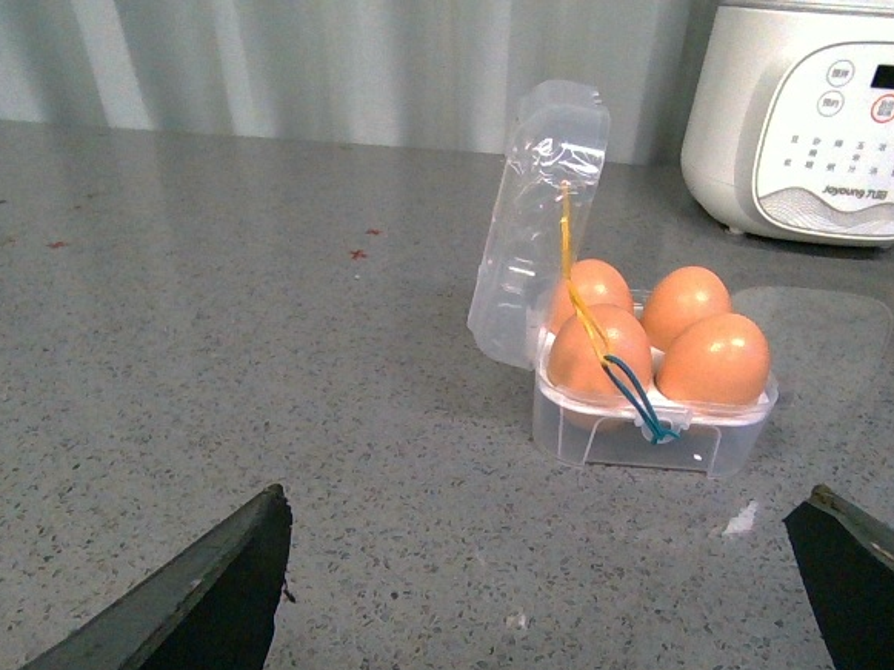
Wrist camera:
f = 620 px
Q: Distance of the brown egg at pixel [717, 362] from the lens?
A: 23.5 centimeters
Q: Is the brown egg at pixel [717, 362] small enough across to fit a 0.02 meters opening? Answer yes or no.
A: No
